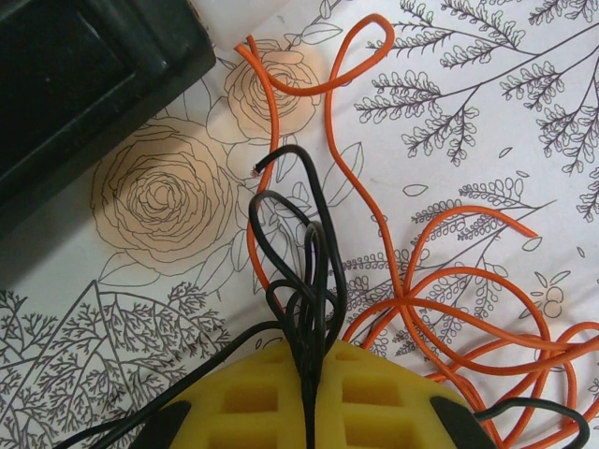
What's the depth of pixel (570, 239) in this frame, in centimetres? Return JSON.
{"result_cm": 10.3}
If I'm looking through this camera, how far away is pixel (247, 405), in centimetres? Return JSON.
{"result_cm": 7.3}
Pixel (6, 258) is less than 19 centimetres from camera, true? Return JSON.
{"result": true}
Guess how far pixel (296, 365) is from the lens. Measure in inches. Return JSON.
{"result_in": 3.0}
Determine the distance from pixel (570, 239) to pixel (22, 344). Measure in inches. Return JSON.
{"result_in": 5.9}
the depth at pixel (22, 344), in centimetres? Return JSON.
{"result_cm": 9.3}
